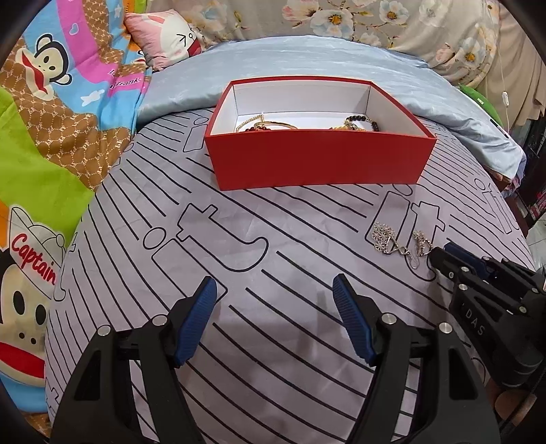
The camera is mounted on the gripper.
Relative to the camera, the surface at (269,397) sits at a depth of ten centimetres.
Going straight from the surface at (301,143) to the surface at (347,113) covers twenty-one centimetres.
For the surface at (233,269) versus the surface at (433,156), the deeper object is the surface at (433,156).
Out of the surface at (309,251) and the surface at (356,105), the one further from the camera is the surface at (356,105).
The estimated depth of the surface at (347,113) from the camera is thirty-one centimetres.
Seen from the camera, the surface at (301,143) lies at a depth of seventeen centimetres.
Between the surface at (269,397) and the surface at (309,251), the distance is twelve centimetres.
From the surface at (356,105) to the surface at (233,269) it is thirty-two centimetres.
